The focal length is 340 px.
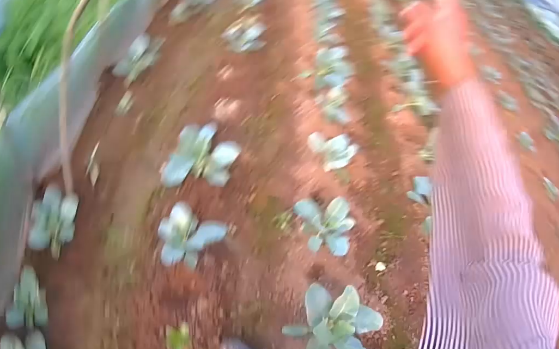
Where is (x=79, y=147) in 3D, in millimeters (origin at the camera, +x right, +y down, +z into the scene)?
(-1004, -149, 1463)

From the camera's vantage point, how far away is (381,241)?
5.159 ft

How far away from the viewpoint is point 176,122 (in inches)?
70.02

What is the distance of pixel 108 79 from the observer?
5.539 feet

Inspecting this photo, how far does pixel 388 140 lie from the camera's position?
76.31 inches

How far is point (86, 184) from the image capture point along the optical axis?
4.533 feet

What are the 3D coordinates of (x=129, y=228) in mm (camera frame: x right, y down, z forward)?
(-682, 236, 1393)

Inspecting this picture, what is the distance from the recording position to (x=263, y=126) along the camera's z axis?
6.062ft

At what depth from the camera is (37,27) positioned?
1369mm

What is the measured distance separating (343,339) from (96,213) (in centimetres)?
118.4

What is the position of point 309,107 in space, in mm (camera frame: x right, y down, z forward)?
(172, -387, 1897)

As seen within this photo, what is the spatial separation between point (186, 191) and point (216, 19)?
1.53m

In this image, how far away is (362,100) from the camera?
2.14 metres

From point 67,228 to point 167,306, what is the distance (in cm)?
52.2

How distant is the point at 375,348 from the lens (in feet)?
4.05

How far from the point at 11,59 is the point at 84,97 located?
0.49m

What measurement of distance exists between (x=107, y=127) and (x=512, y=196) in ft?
5.80

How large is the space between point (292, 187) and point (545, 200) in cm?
167.3
